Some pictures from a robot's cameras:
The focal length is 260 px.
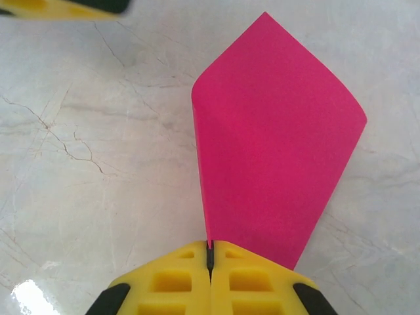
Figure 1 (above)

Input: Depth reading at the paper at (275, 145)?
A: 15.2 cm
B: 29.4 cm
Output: A
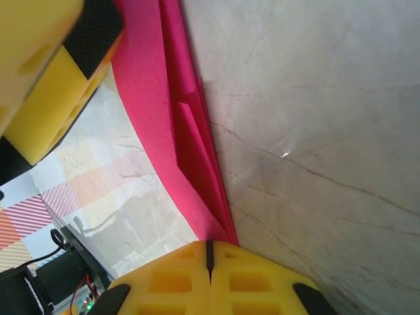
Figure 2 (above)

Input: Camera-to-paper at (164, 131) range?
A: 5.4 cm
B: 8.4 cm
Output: B
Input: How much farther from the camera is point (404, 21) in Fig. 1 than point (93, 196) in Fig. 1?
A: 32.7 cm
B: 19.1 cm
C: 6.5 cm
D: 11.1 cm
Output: C
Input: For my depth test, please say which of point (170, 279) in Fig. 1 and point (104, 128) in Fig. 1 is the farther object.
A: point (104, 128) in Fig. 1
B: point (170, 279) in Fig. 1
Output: A
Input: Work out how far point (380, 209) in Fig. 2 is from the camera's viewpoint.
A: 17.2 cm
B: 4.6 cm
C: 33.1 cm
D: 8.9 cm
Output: B
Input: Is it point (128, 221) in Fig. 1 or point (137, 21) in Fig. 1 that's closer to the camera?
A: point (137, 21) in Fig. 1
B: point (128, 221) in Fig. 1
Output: B
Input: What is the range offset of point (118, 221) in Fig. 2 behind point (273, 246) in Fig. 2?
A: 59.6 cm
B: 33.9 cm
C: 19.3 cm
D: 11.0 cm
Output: D
